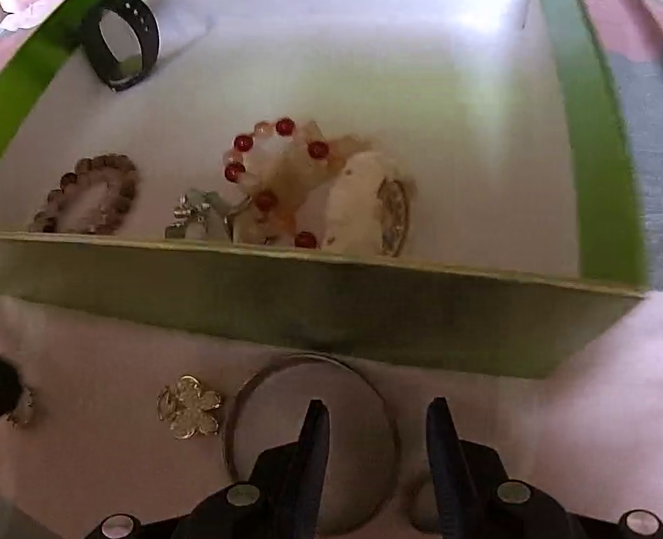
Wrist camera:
The distance between the camera and the black watch near <121, 38> comes out to 25.2 centimetres.
The Euclidean distance from the black watch near <121, 38> to the gold flower brooch near <189, 407> measures 26.2 centimetres.
The gold flower brooch near <189, 407> is at a depth of 14.2 centimetres.
The picture puts the green box near <275, 295> at a depth of 10.0 centimetres.
The surface at <643, 268> appears at a camera distance of 6.6 centimetres.
